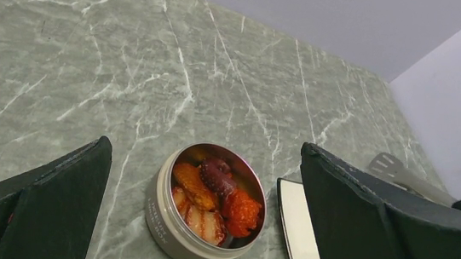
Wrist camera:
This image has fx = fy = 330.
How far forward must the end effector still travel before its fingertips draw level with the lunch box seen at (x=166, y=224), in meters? About 0.023m, forward only.
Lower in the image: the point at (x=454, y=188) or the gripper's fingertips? The point at (x=454, y=188) is lower in the image.
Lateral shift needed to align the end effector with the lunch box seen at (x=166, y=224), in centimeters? Looks like 3.8cm to the left.
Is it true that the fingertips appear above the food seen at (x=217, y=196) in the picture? Yes.
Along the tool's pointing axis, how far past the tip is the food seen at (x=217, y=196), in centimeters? Approx. 5.7cm.
